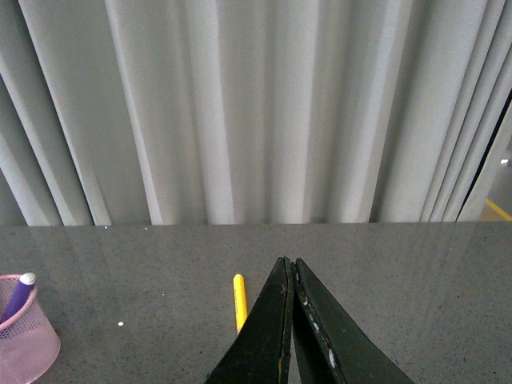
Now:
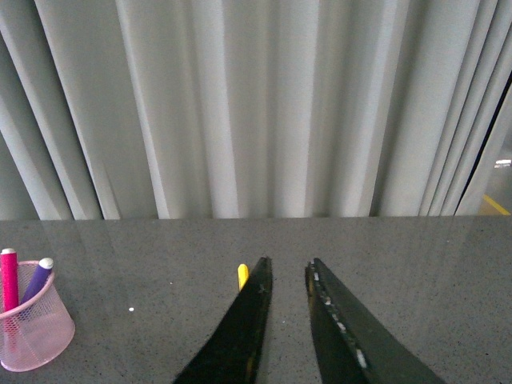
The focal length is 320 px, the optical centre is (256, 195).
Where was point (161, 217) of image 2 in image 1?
[154, 222]
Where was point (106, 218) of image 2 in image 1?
[96, 224]
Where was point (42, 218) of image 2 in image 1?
[29, 224]
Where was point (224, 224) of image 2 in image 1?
[219, 230]
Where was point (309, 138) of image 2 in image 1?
[307, 142]
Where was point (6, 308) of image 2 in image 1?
out of view
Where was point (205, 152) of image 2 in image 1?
[199, 156]
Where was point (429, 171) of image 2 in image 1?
[431, 177]
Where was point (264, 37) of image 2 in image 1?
[261, 36]
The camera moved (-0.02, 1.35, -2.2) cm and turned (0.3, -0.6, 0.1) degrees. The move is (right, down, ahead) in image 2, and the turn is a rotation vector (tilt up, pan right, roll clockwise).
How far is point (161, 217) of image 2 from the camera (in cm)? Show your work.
In image 1: (154, 222)
Lens distortion: small
Corrected for the turn = (154, 222) rotated by (-0.3, 0.6, -0.1) degrees = (158, 224)
Shift in y = 224 − 217 = 7 px, too small to triangulate
Estimated depth ≈ 67.4 cm
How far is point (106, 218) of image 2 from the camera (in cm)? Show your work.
In image 1: (96, 224)
Lens distortion: small
Corrected for the turn = (96, 224) rotated by (-0.3, 0.6, -0.1) degrees = (100, 226)
Shift in y = 226 − 218 = 8 px, too small to triangulate
Estimated depth ≈ 66.7 cm
